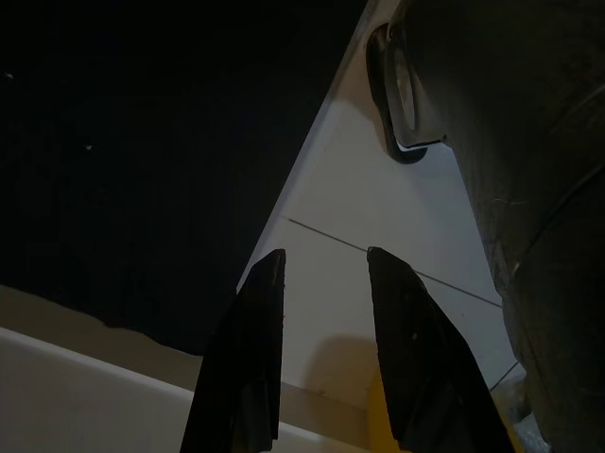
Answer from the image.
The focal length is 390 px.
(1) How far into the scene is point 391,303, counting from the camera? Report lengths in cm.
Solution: 8.9
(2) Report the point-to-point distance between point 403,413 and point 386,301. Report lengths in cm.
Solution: 2.5
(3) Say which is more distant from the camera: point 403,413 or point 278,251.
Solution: point 278,251
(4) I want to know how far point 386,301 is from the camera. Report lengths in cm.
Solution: 9.2
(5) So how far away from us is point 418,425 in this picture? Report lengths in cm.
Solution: 7.4
